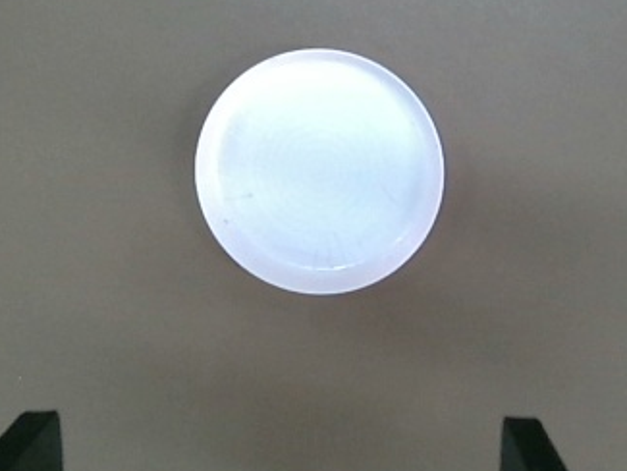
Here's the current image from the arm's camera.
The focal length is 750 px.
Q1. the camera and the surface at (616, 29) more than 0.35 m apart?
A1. Yes.

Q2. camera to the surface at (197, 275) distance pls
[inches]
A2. 23.7

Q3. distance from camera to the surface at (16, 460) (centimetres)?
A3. 13.5

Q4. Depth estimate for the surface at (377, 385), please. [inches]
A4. 23.9

